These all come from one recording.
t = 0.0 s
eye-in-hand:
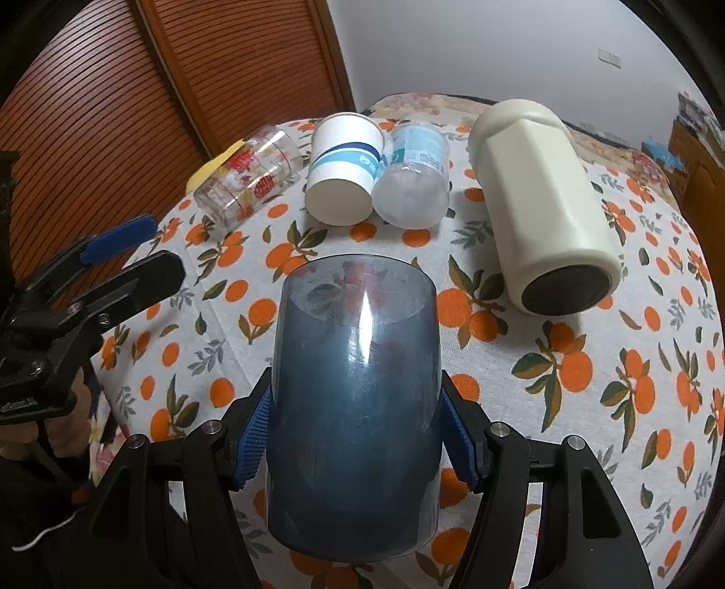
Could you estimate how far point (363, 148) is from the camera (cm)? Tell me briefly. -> Maybe 19 centimeters.
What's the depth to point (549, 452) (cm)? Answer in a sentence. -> The depth is 6 centimeters.
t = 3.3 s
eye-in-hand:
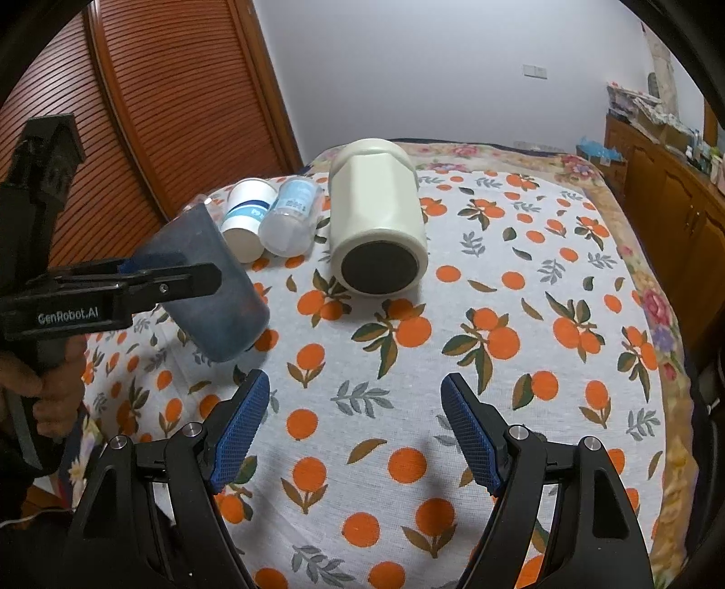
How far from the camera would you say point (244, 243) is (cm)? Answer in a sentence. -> It's roughly 27 centimeters from the lens.
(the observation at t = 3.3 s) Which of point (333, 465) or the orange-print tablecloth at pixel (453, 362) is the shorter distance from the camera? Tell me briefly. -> Going with point (333, 465).
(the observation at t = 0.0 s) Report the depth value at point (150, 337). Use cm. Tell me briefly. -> Depth: 20 centimeters.
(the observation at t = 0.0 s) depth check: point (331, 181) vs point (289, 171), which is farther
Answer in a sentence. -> Point (289, 171) sits farther back.
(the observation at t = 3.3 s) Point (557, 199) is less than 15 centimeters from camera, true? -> No
